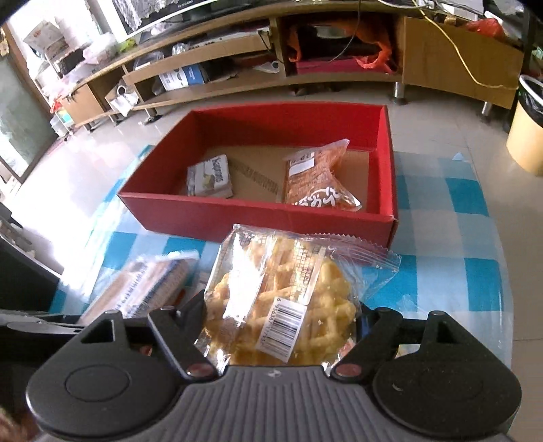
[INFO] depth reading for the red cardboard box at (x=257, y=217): 20 cm
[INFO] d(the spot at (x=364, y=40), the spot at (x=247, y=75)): 47 cm
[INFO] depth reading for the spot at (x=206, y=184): 30 cm
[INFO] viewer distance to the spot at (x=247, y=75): 84 cm
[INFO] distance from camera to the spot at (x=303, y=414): 4 cm
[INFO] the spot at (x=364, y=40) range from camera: 60 cm
